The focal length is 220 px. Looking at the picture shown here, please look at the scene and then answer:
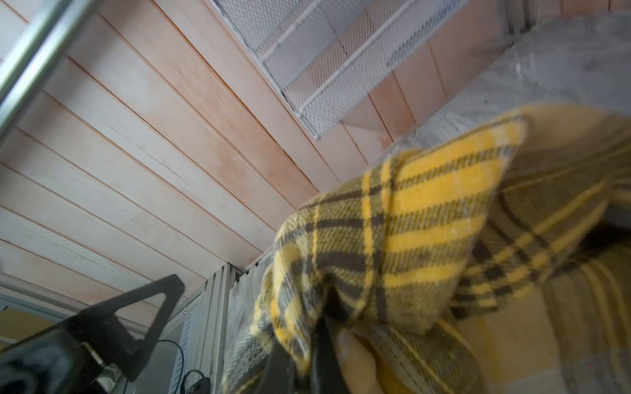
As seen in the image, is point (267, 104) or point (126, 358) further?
point (267, 104)

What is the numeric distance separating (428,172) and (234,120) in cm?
38.1

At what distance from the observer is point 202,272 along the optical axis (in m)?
0.54

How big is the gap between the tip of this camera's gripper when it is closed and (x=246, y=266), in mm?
493

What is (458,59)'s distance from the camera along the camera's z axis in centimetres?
41.3

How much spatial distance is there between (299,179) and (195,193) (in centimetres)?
21.2

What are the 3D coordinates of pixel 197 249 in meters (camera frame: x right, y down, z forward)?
(-0.237, 0.119, 0.505)

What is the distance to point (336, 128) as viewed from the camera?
0.44 m

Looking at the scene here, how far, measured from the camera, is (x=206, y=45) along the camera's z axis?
33.5 centimetres

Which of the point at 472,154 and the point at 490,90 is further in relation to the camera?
the point at 490,90

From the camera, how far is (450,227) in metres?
0.07

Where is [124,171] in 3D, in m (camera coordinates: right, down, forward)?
(-0.319, -0.037, 0.398)

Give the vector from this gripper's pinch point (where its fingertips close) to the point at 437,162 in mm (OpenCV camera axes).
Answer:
(43, -59, -27)

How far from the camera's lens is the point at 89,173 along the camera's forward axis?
0.39 m

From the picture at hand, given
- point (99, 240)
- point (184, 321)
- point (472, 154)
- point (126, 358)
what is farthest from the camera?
point (184, 321)

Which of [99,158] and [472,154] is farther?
[99,158]

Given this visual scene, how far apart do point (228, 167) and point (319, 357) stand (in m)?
0.41

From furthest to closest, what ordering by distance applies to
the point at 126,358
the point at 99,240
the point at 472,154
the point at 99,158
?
1. the point at 99,240
2. the point at 99,158
3. the point at 126,358
4. the point at 472,154

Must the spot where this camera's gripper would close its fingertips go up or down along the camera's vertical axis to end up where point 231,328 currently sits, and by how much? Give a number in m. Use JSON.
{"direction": "down", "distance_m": 0.171}

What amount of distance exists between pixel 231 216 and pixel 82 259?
1.047ft

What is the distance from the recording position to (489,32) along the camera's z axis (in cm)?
39.7

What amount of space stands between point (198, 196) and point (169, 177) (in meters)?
0.06

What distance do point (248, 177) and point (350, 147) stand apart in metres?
0.22

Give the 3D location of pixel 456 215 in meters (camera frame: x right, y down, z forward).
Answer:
(0.046, 0.006, 0.064)

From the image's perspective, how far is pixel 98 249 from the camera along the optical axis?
1.506 feet

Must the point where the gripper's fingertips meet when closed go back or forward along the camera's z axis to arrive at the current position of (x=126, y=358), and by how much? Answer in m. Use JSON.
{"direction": "forward", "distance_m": 0.076}

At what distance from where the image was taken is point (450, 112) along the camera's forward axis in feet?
1.16
